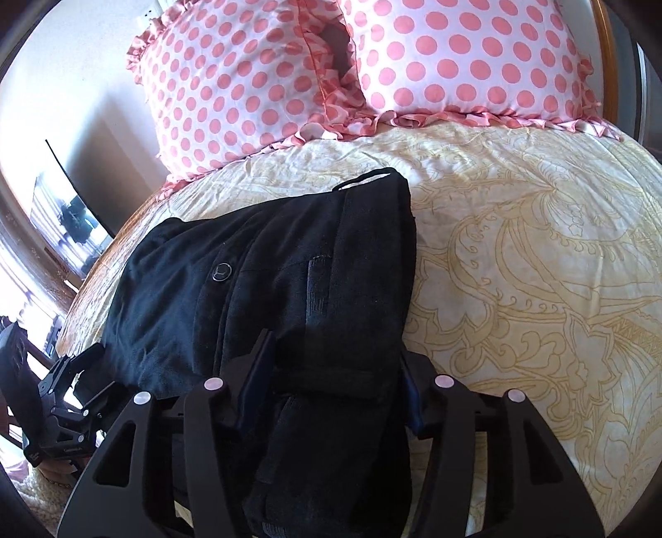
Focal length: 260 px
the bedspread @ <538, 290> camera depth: 0.11 metres
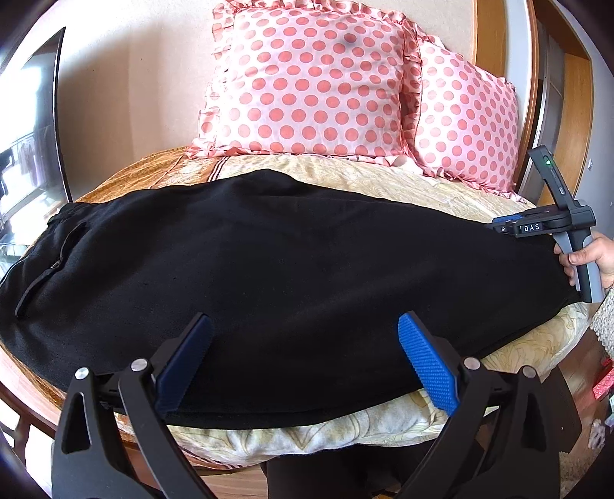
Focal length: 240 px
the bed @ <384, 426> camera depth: 0.09 metres
